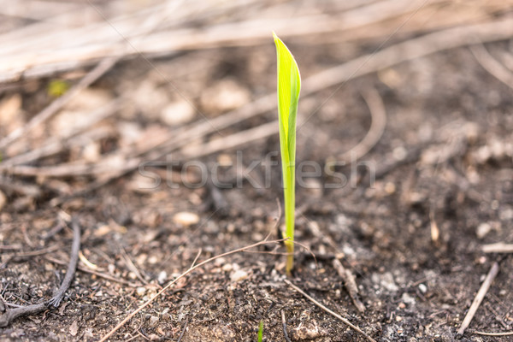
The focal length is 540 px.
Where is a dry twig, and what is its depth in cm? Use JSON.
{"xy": [479, 297], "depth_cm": 23.1}
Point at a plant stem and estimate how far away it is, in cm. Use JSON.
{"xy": [289, 212], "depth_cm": 21.9}
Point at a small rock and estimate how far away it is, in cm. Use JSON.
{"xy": [224, 97], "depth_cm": 34.3}
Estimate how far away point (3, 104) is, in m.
0.32
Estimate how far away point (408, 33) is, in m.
0.40
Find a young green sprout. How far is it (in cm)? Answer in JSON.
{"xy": [288, 138], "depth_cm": 20.1}
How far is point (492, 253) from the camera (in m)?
0.25
